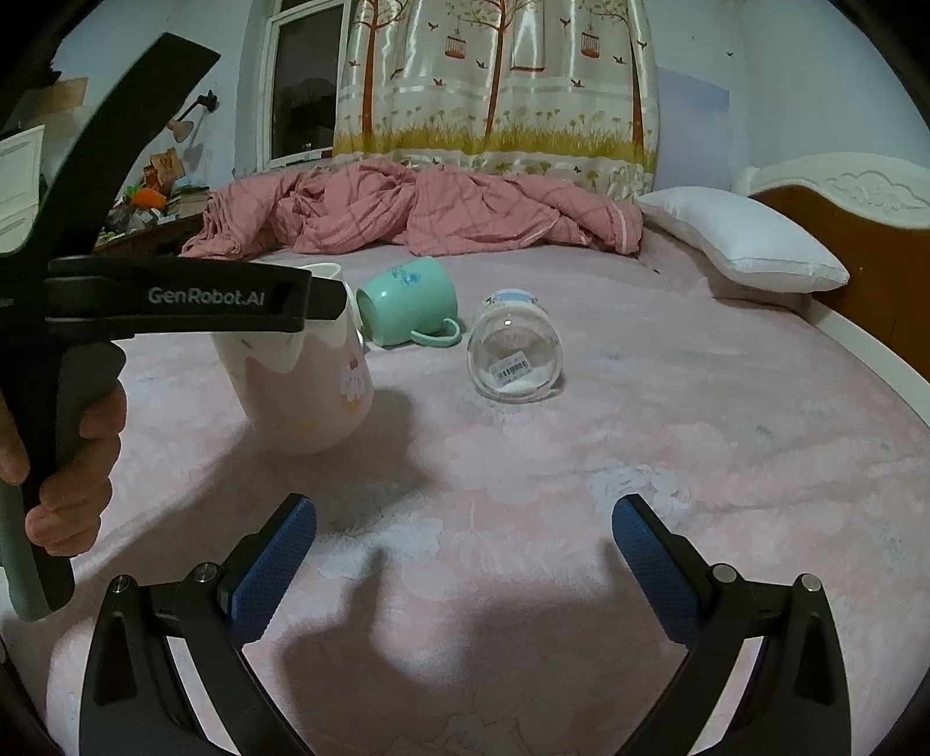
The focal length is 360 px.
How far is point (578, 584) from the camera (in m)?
0.14
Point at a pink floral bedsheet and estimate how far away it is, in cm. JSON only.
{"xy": [463, 607], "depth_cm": 13.4}
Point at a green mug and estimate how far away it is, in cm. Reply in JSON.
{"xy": [408, 303], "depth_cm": 36.7}
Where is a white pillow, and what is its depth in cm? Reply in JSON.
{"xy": [750, 242], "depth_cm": 50.9}
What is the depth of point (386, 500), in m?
0.19
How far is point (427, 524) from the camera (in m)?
0.18
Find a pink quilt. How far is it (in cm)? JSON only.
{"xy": [437, 211], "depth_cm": 95.4}
